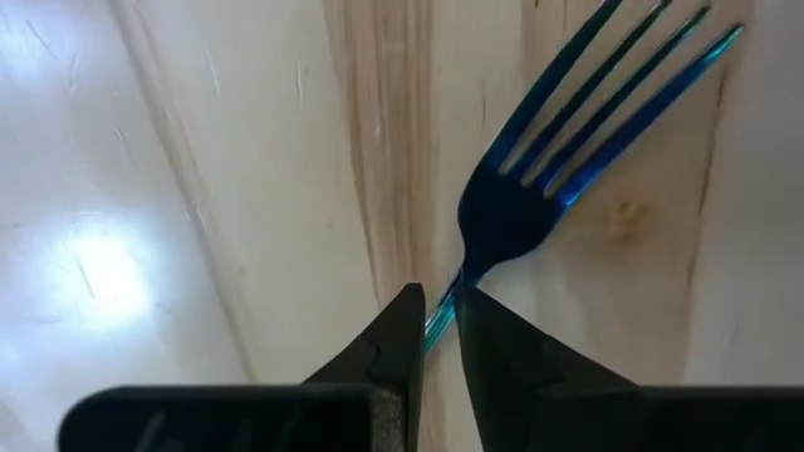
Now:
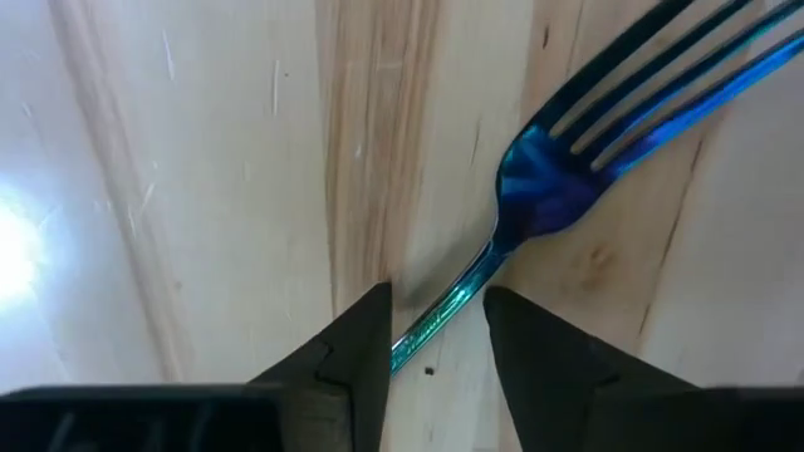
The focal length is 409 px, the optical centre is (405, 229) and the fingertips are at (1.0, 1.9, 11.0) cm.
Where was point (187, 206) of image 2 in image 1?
[242, 198]
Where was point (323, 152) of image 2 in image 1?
[347, 136]
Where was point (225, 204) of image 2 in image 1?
[272, 192]
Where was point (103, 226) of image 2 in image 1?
[181, 224]
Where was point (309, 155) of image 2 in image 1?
[335, 140]
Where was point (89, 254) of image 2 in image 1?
[173, 249]
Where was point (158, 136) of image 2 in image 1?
[213, 140]
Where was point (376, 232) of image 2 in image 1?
[403, 207]
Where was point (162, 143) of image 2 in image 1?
[217, 146]
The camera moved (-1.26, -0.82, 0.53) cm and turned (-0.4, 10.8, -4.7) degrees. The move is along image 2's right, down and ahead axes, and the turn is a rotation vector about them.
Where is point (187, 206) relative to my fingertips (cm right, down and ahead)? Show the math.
Match in image 1: (242, 198)
Lens distortion: small
With the camera's turn undone = (242, 198) rotated by (0.4, -10.8, 4.7) degrees = (148, 174)
Shift in x = 148 − 187 = -39 px
Pixels from centre = 148 − 405 = -257 px
Depth = (focal length × move right − pixels from centre × move ahead) ÷ shift = (409 × (-1.26) − (-257) × 0.53) ÷ (-39) = (-515.34 − (-136.21)) ÷ (-39) = -379.13 ÷ (-39) = 9.7 cm
Right of the camera = (x − centre x) × depth ÷ focal length = (187 − 405) × 9.7 ÷ 409 = -5.2 cm
Down from the camera = (y − centre y) × depth ÷ focal length = (206 − 229) × 9.7 ÷ 409 = -0.5 cm
From the fingertips = (right, down, depth) − fingertips = (-5.2, -0.5, 9.7) − (1.0, 1.9, 11.0) = (-6.2, -2.4, -1.3) cm
Between the fingers? no
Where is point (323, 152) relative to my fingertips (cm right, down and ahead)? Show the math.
Match in image 1: (347, 136)
Lens distortion: small
With the camera's turn undone = (347, 136) rotated by (0.4, -10.8, 4.7) degrees = (274, 121)
Shift in x = 274 − 323 = -49 px
Pixels from centre = 274 − 405 = -131 px
Depth = (focal length × move right − pixels from centre × move ahead) ÷ shift = (409 × (-1.26) − (-131) × 0.53) ÷ (-49) = (-515.34 − (-69.43)) ÷ (-49) = -445.91 ÷ (-49) = 9.1 cm
Right of the camera = (x − centre x) × depth ÷ focal length = (323 − 405) × 9.1 ÷ 409 = -1.8 cm
Down from the camera = (y − centre y) × depth ÷ focal length = (152 − 229) × 9.1 ÷ 409 = -1.7 cm
From the fingertips = (right, down, depth) − fingertips = (-1.8, -1.7, 9.1) − (1.0, 1.9, 11.0) = (-2.8, -3.6, -1.9) cm
Between the fingers? no
